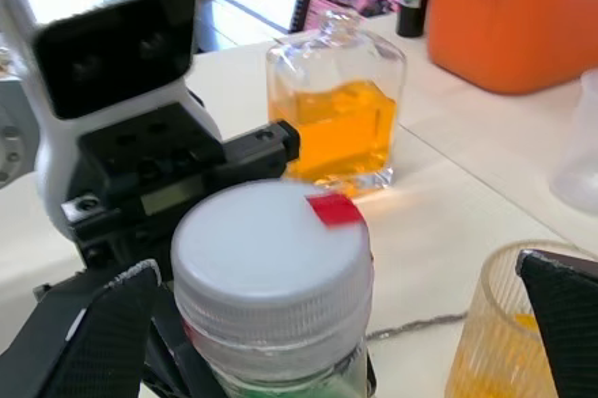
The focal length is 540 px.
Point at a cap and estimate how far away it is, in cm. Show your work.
Pixel: (271, 275)
Edge pixels: (174, 288), (372, 273)
Apparent span = √((372 − 174)² + (288 − 273)²) = 199 px
True span ≈ 3.3 cm
Distance from the camera = focal length × true span ÷ apparent span = 540 × 3.3 ÷ 199 = 9.0 cm
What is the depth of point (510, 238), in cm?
40.6
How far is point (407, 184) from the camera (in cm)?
46.1
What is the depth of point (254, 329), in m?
0.082
